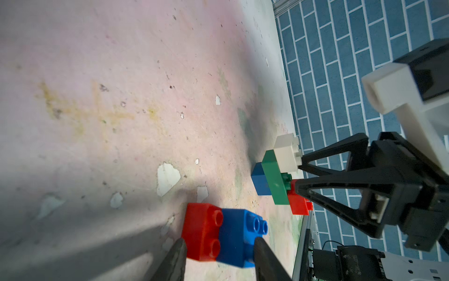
[INFO] distance camera to the lego at <203, 220>: 9.4 cm
[INFO] left/right shift for the lego at <203, 220>: left: 1.0 cm
